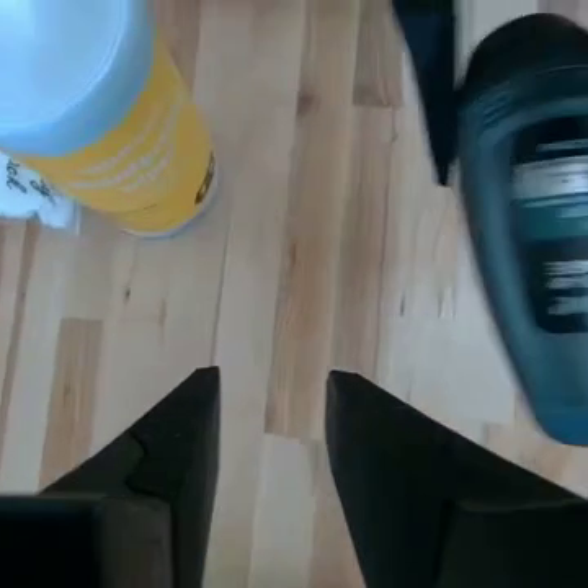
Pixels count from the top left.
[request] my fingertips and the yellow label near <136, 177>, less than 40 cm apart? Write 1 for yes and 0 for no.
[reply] 1
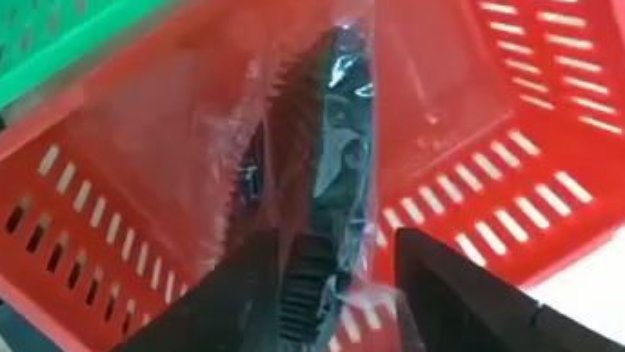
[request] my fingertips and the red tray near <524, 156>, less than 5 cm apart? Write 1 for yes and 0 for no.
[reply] 0
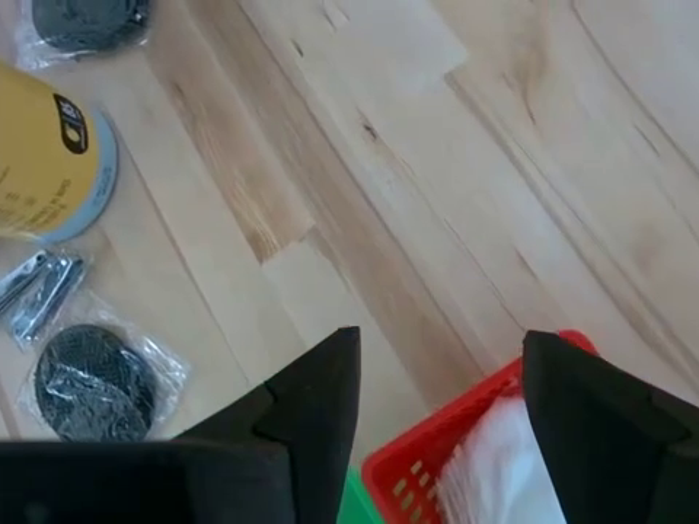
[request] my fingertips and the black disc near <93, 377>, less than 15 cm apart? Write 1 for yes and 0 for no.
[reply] 0
